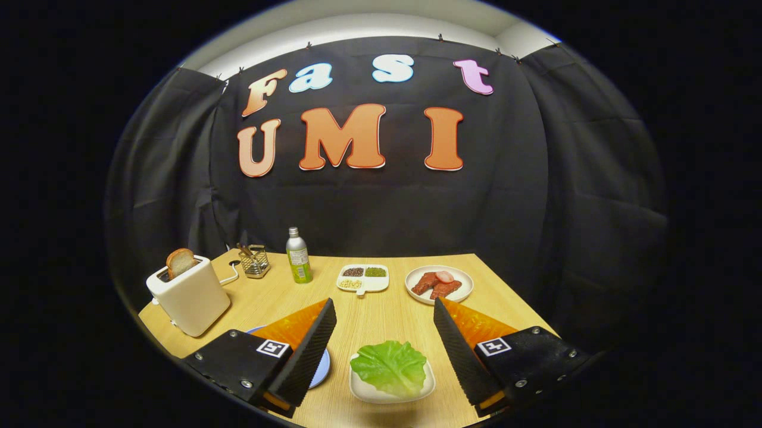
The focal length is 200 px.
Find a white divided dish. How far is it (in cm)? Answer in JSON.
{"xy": [364, 279], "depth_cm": 56.1}
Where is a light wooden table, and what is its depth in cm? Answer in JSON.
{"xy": [381, 312], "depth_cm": 42.4}
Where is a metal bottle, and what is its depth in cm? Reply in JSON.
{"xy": [299, 255], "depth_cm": 51.5}
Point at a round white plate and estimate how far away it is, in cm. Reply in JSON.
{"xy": [439, 283], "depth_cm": 50.9}
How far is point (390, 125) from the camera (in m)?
0.670
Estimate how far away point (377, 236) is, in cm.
80.7
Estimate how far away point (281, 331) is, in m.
0.084
